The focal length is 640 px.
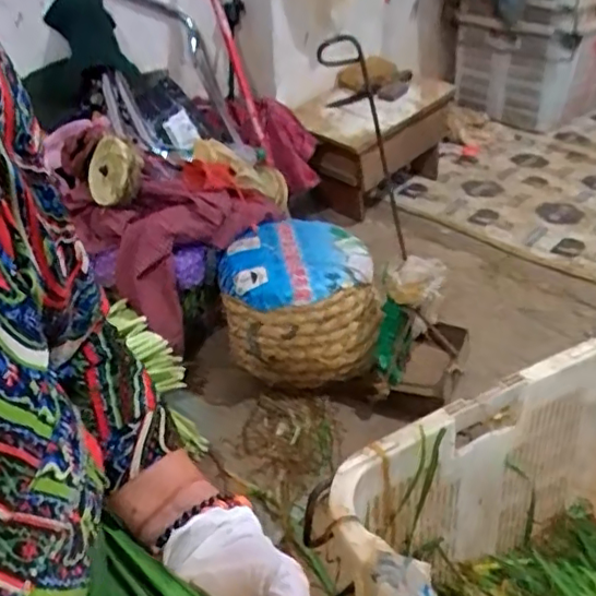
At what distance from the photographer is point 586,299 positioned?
159.5cm

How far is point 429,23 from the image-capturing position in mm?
2350

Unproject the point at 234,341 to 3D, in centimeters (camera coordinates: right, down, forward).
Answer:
(-12.8, 8.7, 128.3)

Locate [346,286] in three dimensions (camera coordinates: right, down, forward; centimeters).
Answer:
(9.0, -2.1, 118.4)

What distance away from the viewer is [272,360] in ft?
4.08

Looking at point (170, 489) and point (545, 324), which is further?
point (545, 324)

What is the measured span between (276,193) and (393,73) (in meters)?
0.79

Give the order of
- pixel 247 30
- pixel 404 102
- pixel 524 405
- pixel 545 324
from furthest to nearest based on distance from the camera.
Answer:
pixel 404 102
pixel 247 30
pixel 545 324
pixel 524 405

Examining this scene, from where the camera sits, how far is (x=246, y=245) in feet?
4.27

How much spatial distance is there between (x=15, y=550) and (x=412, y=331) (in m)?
1.09

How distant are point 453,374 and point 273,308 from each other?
38.6 centimetres

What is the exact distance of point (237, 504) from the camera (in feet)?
1.12

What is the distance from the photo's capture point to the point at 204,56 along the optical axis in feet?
5.36

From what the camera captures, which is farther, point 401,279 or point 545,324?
point 545,324

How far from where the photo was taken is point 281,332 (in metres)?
1.22

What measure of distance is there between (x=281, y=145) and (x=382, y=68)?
0.51m

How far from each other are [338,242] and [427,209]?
80.3 cm

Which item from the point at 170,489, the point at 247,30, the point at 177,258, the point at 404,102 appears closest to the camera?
the point at 170,489

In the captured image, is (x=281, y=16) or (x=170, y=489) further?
(x=281, y=16)

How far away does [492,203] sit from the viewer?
6.923ft

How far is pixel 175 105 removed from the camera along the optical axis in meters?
1.46

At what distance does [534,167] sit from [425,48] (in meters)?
0.63

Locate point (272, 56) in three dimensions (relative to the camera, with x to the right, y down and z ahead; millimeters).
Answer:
(-68, -645, 1703)
